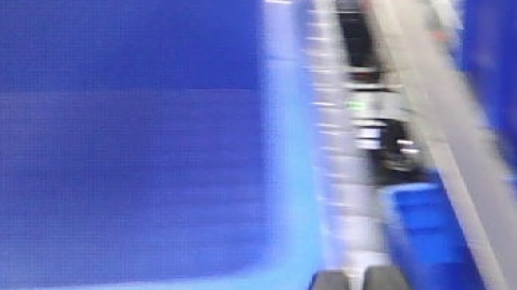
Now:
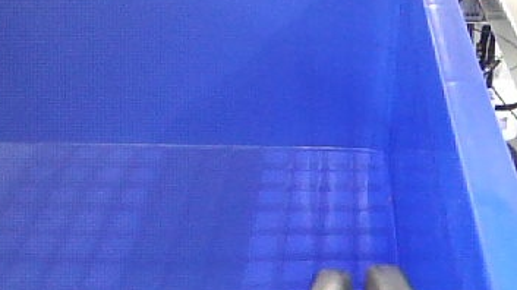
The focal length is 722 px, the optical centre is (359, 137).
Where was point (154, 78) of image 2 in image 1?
[62, 35]
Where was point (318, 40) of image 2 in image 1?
[199, 0]
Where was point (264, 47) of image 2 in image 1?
[154, 7]
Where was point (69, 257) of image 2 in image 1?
out of view
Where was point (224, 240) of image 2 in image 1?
[125, 160]
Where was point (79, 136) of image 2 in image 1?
out of view
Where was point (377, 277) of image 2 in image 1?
on the gripper
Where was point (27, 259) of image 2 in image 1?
out of view
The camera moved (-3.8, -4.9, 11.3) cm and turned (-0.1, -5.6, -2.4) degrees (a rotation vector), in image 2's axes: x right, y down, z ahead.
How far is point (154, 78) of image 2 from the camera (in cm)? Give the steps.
Same point in image 1: (62, 35)
Lens distortion: small
Corrected for the turn = (62, 35) rotated by (0.1, 5.6, 2.4) degrees = (146, 27)
Parallax in y = 27 - 78 = -51 px
Pixels from centre = 27 - 137 = -110 px
Depth = (focal length × move down - pixels from centre × move ahead) / parallax = (722 × (-4.9) - (-110) × 11.3) / (-51) = (-3537.8 - (-1243)) / (-51) = -2294.8 / (-51) = 45.0 cm
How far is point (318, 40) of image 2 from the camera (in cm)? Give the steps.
Same point in image 1: (199, 0)
Lens distortion: small
Corrected for the turn = (199, 0) rotated by (0.1, 5.6, 2.4) degrees = (277, -4)
Parallax in y = -4 - 40 = -44 px
Pixels from centre = -4 - 137 = -141 px
Depth = (focal length × move down - pixels from centre × move ahead) / parallax = (722 × (-4.9) - (-141) × 11.3) / (-44) = (-3537.8 - (-1593.3)) / (-44) = -1944.5 / (-44) = 44.2 cm
